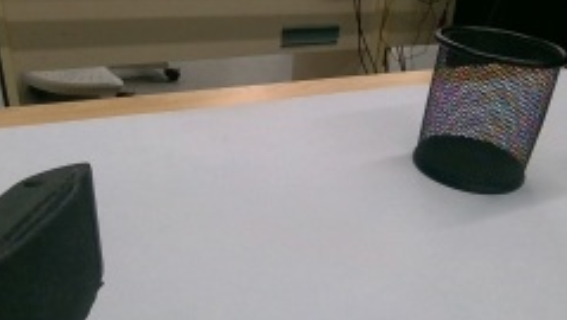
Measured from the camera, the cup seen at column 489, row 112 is 0.337 m away.
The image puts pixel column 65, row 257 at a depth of 0.079 m.
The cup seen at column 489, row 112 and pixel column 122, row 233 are 0.242 m apart.
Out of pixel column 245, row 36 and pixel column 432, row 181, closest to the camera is pixel column 432, row 181.
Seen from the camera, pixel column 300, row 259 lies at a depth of 0.284 m.
